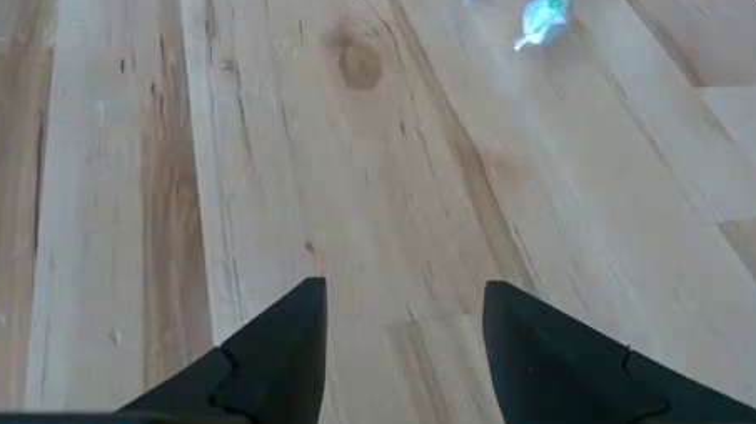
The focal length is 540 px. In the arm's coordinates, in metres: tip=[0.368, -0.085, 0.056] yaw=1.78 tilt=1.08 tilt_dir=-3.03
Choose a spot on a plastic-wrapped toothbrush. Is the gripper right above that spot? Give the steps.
Plastic-wrapped toothbrush: at (546, 14)
Going straight down, the gripper lands at: (366, 398)
Gap right in the picture ~ 0.071 m
Gap up in the picture ~ 0.154 m
Picture right, in the arm's axes = (cos(yaw), sin(yaw)) = (cos(1.78), sin(1.78)) = (-0.208, 0.978)
Picture up, in the arm's axes = (-sin(yaw), cos(yaw)) = (-0.978, -0.208)
Move = gap right * picture right + gap up * picture up = 0.071 * (-0.208, 0.978) + 0.154 * (-0.978, -0.208) = (-0.165, 0.037) m
Goal = tip + move = (0.368, -0.085) + (-0.165, 0.037) = (0.203, -0.048) m
Distance to move = sqrt((-0.165)**2 + 0.037**2) = 0.169 m
Lined up (within 0.02 m)? 0.169 >= 0.02, so no
